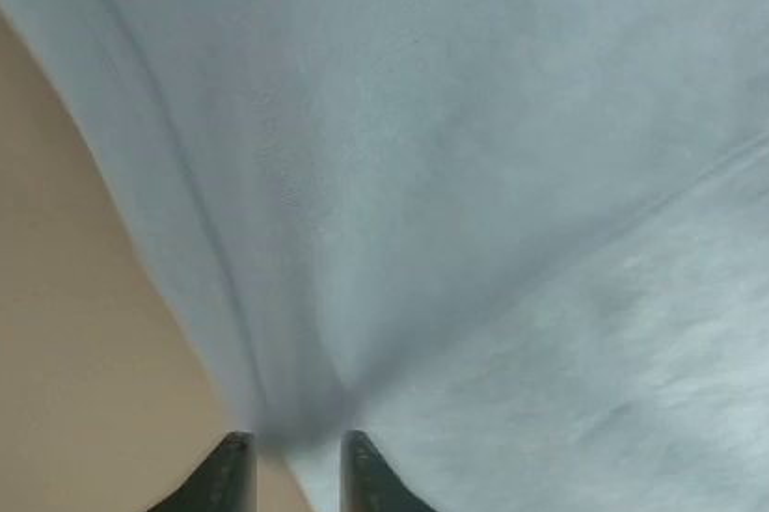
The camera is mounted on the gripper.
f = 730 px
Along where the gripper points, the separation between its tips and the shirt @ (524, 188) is 51 millimeters.
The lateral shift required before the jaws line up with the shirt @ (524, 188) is 50 millimeters right.
